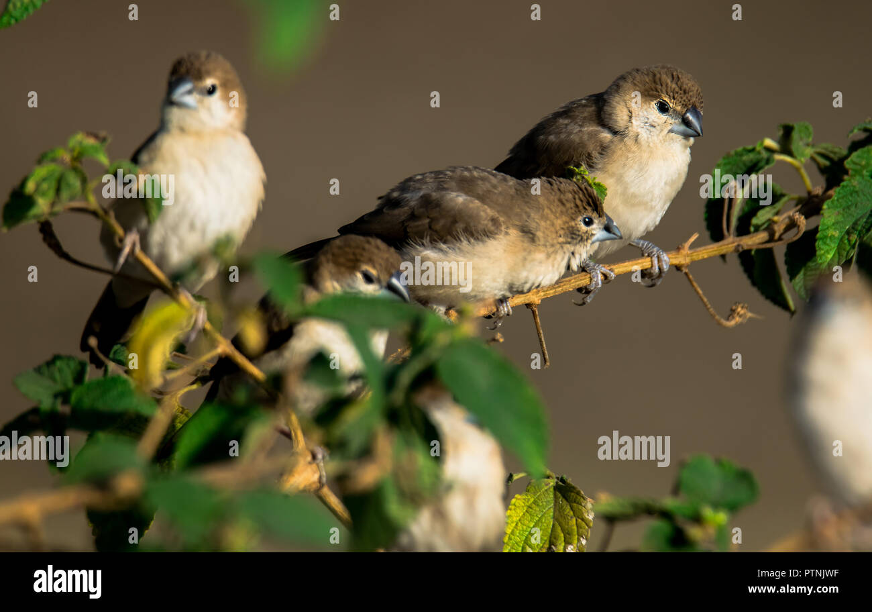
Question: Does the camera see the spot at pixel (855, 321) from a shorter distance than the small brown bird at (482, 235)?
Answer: yes

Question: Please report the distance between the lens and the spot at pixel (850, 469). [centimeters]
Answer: 20.9

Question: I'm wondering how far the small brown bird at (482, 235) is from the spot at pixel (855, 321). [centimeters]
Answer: 15.3

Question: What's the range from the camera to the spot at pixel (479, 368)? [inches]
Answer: 6.6

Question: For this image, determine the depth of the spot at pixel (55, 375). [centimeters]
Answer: 21.0

